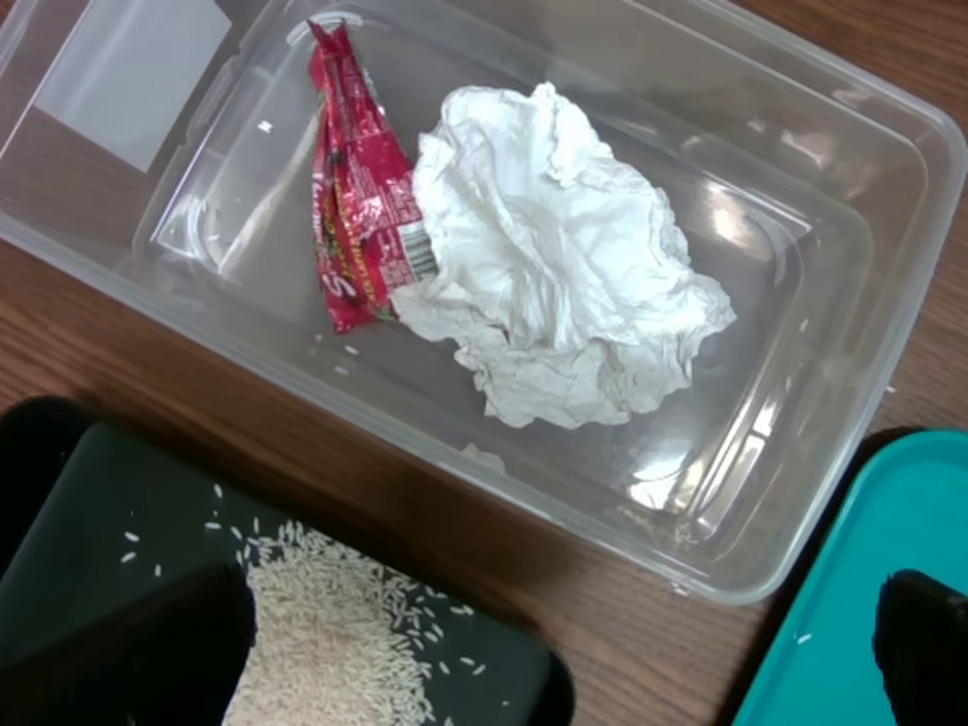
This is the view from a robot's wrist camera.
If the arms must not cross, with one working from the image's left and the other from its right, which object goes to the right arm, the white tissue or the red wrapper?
the white tissue
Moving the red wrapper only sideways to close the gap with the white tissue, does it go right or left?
right
